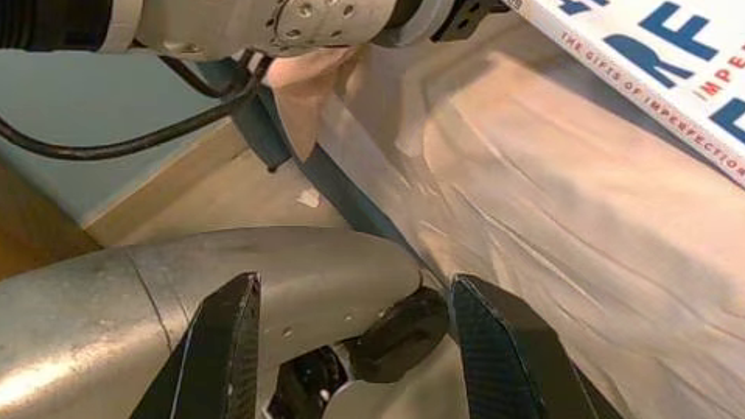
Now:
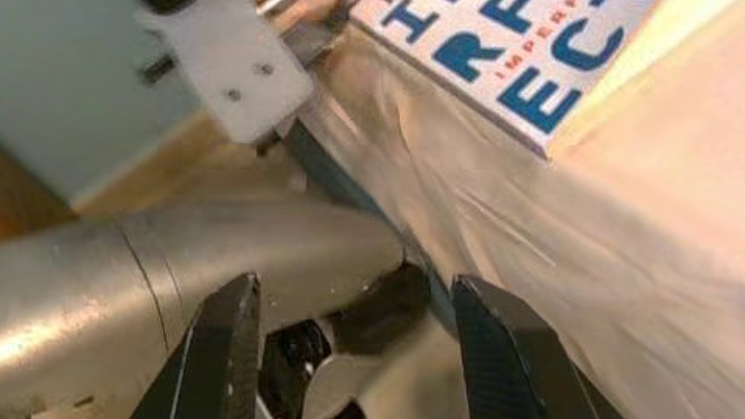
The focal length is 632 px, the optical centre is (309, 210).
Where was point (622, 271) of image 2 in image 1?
[665, 308]
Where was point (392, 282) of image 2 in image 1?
[409, 307]
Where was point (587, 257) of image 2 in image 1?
[626, 292]
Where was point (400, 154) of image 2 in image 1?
[422, 178]
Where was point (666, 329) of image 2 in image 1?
[714, 369]
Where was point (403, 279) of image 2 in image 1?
[421, 304]
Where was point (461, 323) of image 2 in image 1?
on the gripper
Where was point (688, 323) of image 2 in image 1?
[738, 364]
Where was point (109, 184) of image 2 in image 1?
[120, 201]
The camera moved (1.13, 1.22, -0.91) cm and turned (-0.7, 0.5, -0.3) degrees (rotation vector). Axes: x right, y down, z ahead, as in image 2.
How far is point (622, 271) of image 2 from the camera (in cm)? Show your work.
Match in image 1: (665, 308)
Lens distortion: small
With the camera's turn undone = (665, 308) rotated by (0.7, -0.5, 0.3) degrees = (657, 301)
Disparity in x = 657 - 622 = 35 px
Pixels from centre = 657 - 309 = 348 px
Depth = (focal length · move right - pixels from centre · move ahead) / disparity = (632 · 1.13 - 348 · (-0.91)) / 35 = (714.16 - (-316.68)) / 35 = 1030.84 / 35 = 29.5 cm
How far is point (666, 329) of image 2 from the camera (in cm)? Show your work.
Match in image 1: (714, 369)
Lens distortion: small
With the camera's turn undone = (714, 369) rotated by (0.7, -0.5, 0.3) degrees = (704, 362)
Disparity in x = 704 - 666 = 38 px
Pixels from centre = 704 - 309 = 395 px
Depth = (focal length · move right - pixels from centre · move ahead) / disparity = (632 · 1.13 - 395 · (-0.91)) / 38 = (714.16 - (-359.45)) / 38 = 1073.61 / 38 = 28.3 cm
